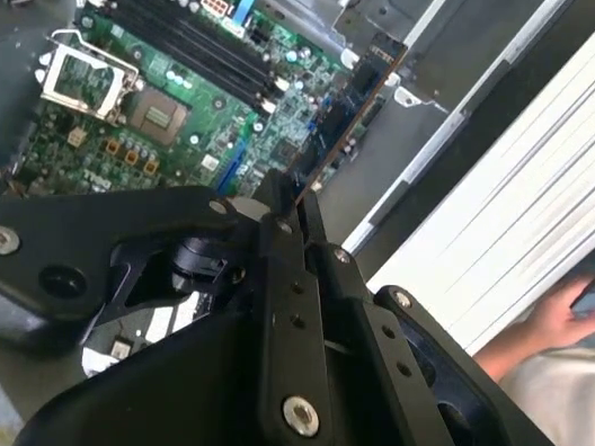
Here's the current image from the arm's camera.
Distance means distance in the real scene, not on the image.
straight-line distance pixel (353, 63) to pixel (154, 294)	6.7 inches
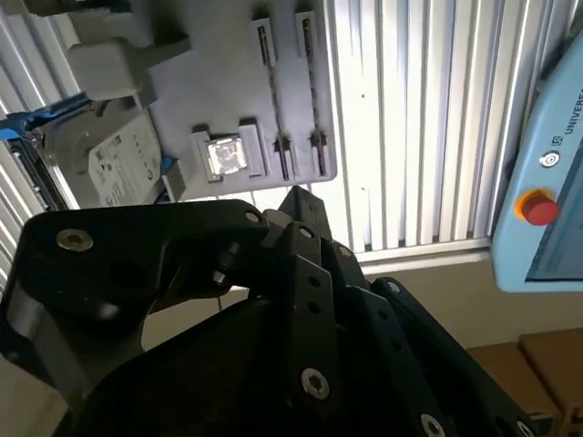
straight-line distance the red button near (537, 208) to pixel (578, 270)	5.5 inches
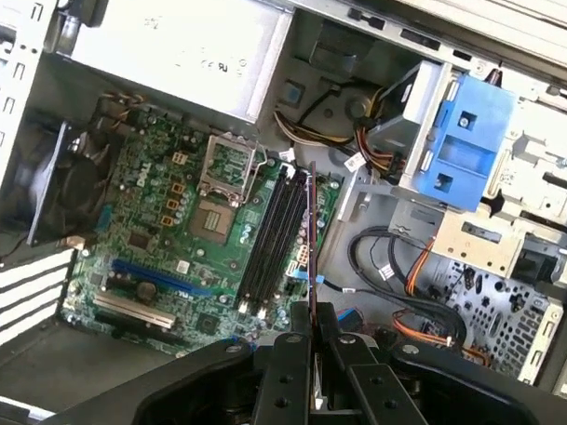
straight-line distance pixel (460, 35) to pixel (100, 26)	9.2 inches
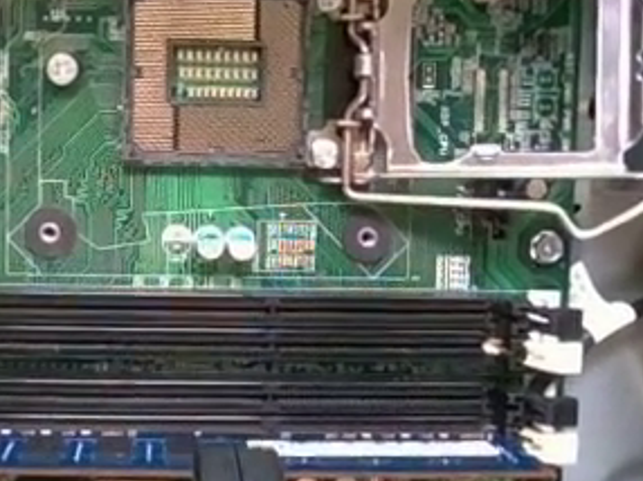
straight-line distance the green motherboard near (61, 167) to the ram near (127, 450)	2.6 inches
